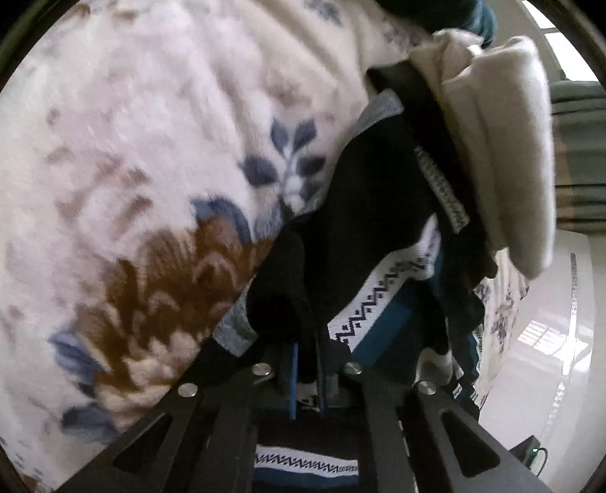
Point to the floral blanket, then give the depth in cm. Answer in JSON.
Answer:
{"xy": [146, 151], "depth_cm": 7.3}

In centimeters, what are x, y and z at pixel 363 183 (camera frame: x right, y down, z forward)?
(3.3, -3.4, 12.3)

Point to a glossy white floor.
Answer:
(543, 346)

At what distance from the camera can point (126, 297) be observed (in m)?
0.068

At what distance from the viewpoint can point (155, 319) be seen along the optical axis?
74 millimetres

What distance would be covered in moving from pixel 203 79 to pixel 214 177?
0.051 metres

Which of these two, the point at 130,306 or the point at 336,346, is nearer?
the point at 130,306

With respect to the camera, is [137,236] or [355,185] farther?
[355,185]

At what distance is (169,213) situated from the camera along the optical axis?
0.262ft

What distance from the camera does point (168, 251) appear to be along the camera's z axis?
80mm

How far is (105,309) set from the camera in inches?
2.45

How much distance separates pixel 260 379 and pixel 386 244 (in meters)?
0.093

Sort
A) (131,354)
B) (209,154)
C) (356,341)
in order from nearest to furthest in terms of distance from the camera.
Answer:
(131,354) < (209,154) < (356,341)

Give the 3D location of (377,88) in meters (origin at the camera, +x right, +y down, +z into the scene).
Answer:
(0.058, -0.125, 0.151)

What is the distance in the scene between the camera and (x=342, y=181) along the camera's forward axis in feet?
0.395

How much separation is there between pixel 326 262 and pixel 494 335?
1.658 feet

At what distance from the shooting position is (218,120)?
8.9 centimetres

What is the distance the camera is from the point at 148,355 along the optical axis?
0.231 ft

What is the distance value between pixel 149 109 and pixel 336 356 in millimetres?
128
